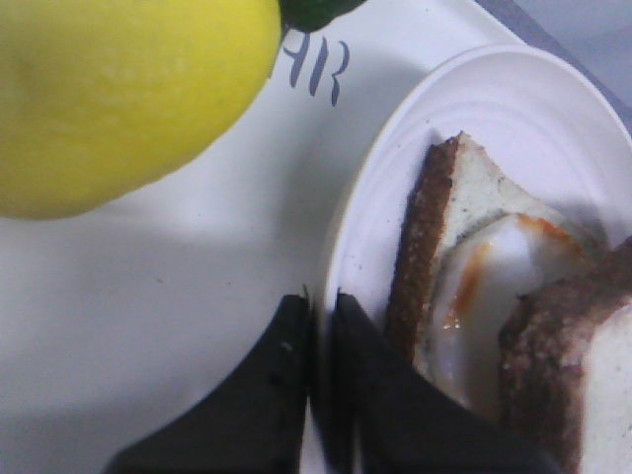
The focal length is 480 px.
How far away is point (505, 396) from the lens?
0.494 ft

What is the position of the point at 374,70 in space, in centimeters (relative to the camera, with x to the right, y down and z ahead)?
(2.7, -6.7, 22.6)

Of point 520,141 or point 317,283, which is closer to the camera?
point 317,283

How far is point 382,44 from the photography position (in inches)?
9.16

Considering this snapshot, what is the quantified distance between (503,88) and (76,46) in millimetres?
143

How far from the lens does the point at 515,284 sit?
0.541 ft

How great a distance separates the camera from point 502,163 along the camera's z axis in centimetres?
19.7

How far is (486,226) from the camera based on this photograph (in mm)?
169

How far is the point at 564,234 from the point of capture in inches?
7.22

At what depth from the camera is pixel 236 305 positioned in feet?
0.528

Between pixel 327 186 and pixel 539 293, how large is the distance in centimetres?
8.7

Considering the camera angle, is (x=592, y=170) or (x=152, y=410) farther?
(x=592, y=170)

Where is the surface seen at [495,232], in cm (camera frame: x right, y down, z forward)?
(6.1, 0.6, 16.8)

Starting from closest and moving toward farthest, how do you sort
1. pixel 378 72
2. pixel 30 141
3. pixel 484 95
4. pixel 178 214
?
1. pixel 30 141
2. pixel 178 214
3. pixel 484 95
4. pixel 378 72

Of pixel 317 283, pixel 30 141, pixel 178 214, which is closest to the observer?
pixel 30 141

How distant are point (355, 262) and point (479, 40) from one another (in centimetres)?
20.2

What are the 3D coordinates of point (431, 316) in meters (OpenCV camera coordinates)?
(0.036, 0.032, 0.153)

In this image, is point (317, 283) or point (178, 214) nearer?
point (317, 283)

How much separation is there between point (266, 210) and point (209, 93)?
3.17 inches

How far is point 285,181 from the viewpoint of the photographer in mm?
182

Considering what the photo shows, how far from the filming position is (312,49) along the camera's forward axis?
200 millimetres

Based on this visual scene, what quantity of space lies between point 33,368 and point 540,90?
18.3 cm
